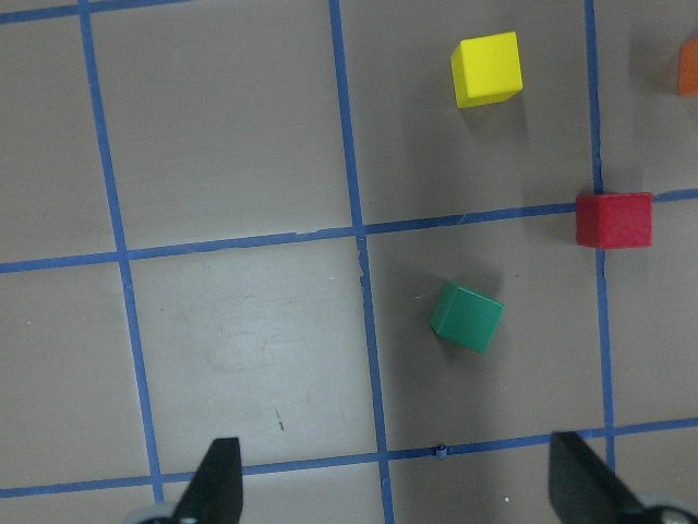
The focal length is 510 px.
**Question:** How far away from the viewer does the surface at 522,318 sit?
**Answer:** 516 mm

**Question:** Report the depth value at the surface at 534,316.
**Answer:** 516 mm

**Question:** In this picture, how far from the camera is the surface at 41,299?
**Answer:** 510 mm

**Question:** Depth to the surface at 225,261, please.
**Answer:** 507 mm

